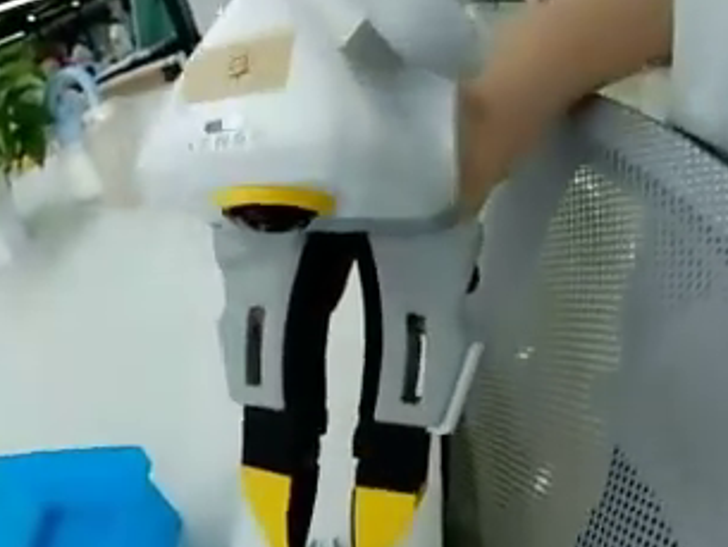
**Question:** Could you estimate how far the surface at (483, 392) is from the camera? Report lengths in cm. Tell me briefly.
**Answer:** The range from the camera to the surface at (483, 392) is 26.4 cm.

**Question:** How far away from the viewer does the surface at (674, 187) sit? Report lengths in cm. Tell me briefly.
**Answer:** The distance between the lens and the surface at (674, 187) is 16.1 cm.

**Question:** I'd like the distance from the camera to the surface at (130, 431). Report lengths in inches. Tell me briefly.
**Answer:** From the lens, the surface at (130, 431) is about 11.3 in away.

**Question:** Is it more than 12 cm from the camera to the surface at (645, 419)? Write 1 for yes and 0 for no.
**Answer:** 1

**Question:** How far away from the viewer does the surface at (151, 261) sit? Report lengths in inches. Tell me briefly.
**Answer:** From where the picture was taken, the surface at (151, 261) is about 18.5 in away.

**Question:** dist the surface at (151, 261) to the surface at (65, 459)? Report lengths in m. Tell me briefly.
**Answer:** Measured point to point, the surface at (151, 261) and the surface at (65, 459) are 0.283 m apart.

